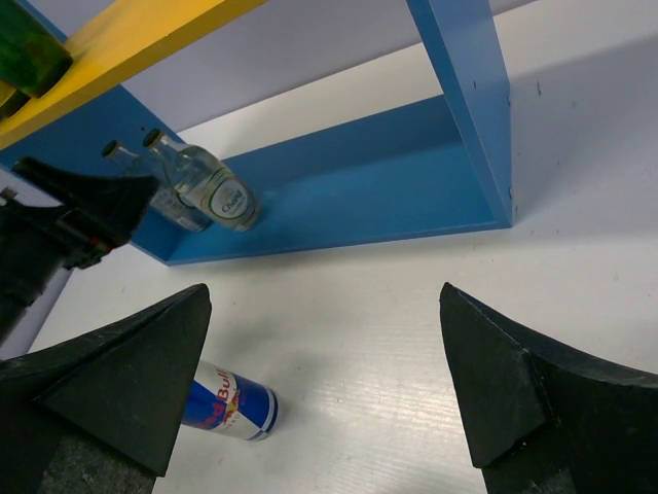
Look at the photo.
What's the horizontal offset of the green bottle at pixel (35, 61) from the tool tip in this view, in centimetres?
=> The off-center distance of the green bottle at pixel (35, 61) from the gripper centerline is 28.7 centimetres left.
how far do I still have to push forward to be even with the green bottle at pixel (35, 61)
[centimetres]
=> Counting only the direction the gripper points, the green bottle at pixel (35, 61) is ahead of the jaw tips by 29.8 centimetres.
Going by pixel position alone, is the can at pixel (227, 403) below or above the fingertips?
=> In the photo, the can at pixel (227, 403) is below the fingertips.
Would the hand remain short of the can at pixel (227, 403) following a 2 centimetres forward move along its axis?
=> yes
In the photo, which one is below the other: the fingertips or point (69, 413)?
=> Point (69, 413) appears below the fingertips in the photo.
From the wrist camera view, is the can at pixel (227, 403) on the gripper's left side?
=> yes
